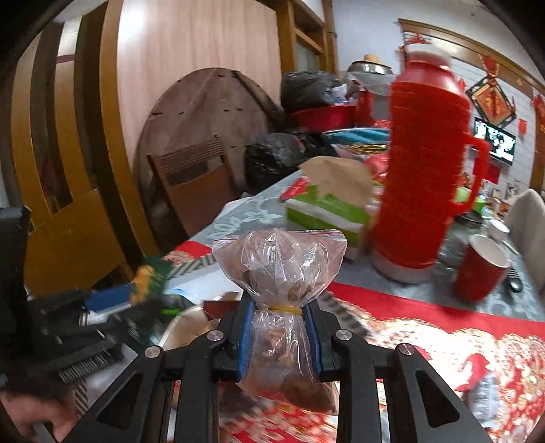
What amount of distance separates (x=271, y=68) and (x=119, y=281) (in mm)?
1742

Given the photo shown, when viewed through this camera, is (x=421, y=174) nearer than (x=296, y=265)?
No

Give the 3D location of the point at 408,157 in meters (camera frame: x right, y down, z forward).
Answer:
(0.169, -0.105, 0.208)

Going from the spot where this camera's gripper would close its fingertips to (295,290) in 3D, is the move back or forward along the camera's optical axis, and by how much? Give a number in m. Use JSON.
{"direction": "back", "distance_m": 0.028}

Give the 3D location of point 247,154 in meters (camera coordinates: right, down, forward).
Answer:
(-0.114, -0.377, 0.852)

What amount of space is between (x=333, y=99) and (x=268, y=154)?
614 mm

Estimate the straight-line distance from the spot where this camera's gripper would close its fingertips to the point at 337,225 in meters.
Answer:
0.215

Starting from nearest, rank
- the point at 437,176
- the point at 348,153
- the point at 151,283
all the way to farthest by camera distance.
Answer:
the point at 151,283 → the point at 437,176 → the point at 348,153

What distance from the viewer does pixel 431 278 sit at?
0.896ft

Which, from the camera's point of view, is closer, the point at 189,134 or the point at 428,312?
the point at 428,312

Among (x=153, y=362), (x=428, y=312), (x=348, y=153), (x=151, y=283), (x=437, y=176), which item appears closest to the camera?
(x=153, y=362)

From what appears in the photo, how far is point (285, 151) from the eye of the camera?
87.4 cm

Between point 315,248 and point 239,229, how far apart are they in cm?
34.5

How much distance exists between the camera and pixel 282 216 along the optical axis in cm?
48.1

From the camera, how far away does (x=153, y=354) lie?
6.1cm

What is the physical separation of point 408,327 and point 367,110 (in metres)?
1.191

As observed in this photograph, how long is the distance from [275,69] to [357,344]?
1905 millimetres

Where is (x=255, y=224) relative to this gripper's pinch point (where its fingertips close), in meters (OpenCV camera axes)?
(-0.042, -0.074, 0.330)

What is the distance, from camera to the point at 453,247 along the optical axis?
0.876 ft

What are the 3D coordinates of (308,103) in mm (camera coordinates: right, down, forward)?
(208, -830, 1053)

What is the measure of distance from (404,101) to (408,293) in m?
0.263

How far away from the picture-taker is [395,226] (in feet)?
0.859

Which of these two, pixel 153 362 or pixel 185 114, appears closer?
pixel 153 362

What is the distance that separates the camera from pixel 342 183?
1.090 ft

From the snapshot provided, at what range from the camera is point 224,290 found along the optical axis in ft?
0.931

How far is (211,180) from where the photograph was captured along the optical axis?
2.775 ft

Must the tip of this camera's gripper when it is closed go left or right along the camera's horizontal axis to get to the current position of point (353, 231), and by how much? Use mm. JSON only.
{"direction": "right", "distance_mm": 117}
